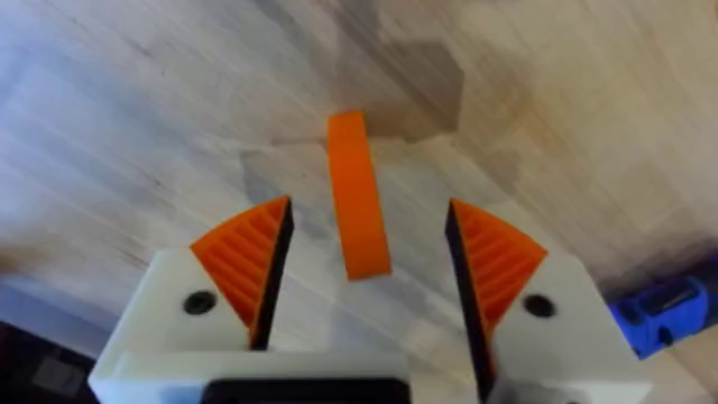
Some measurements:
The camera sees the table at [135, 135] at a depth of 225 millimeters.
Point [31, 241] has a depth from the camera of 258 millimeters.
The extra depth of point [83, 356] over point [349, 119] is 102 millimeters.
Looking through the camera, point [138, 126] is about 222 millimeters away.
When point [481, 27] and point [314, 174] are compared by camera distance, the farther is point [314, 174].
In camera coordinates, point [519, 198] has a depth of 266 millimeters.
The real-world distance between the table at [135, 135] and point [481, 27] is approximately 193 millimeters.
